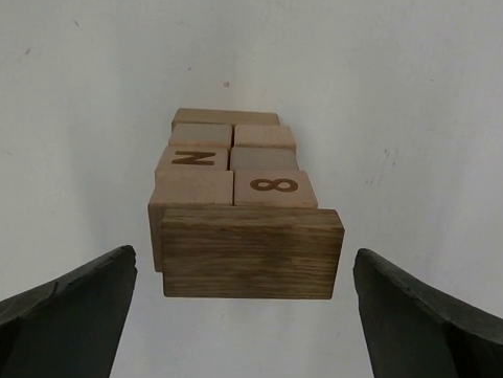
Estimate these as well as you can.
[INFO] side shift to align with the darker brown wooden cuboid at column 252, row 251: 0.3 centimeters to the right.
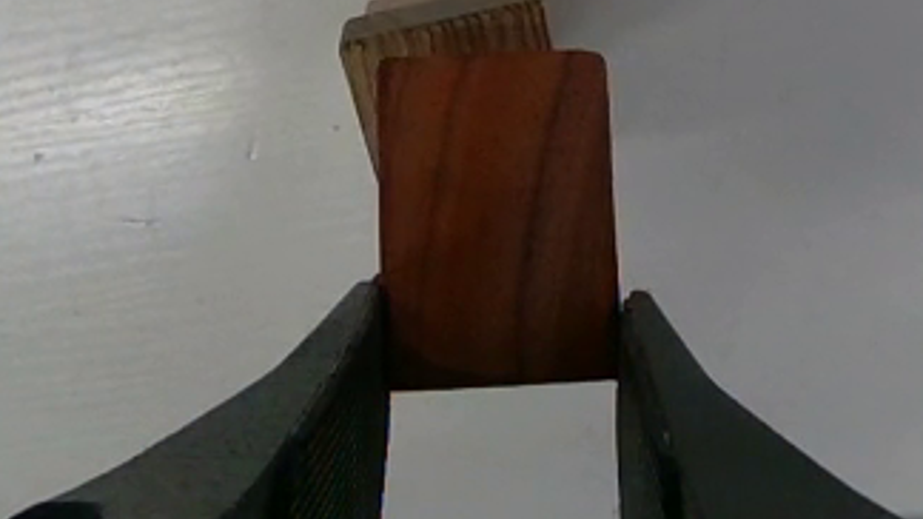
[INFO] side shift to align with the reddish-brown wood block at column 499, row 218: 0.1 centimeters to the left.
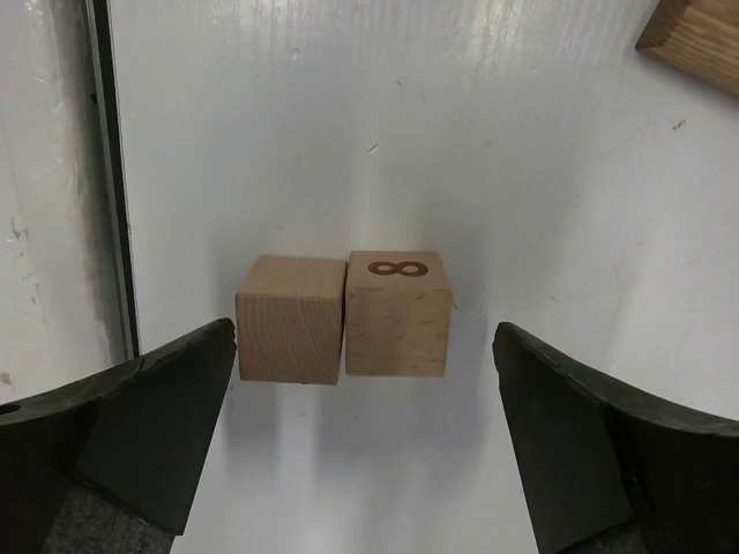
[INFO] side shift to align with the cuboid: 8.5 centimeters to the right.
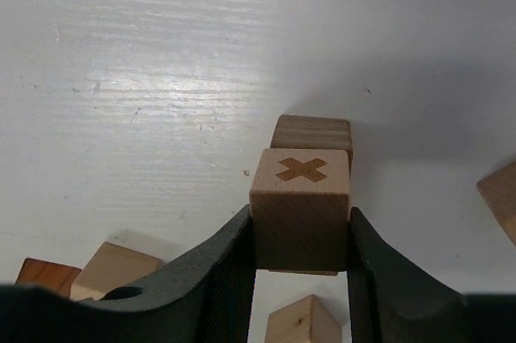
[INFO] side shift to align with the darker block: 0.3 centimeters to the right.
